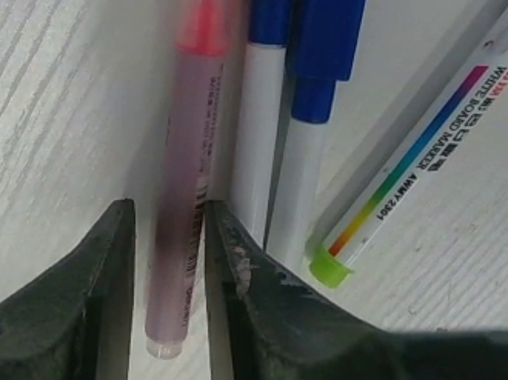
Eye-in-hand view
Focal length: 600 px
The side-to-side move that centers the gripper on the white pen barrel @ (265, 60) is 2 cm to the right.
